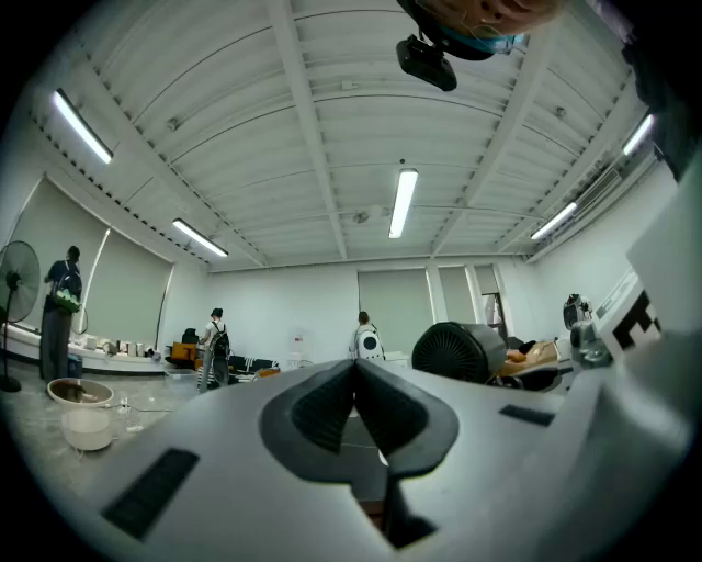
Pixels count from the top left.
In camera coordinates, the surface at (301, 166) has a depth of 1.54 m.
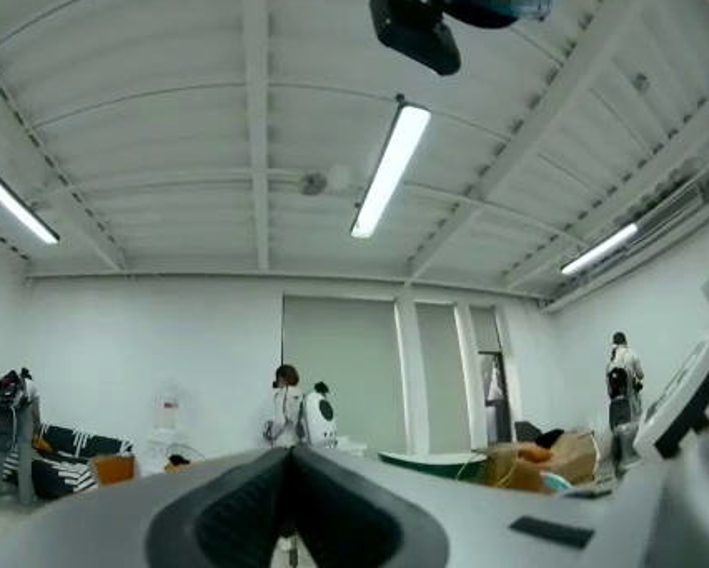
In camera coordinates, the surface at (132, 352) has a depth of 2.00 m.
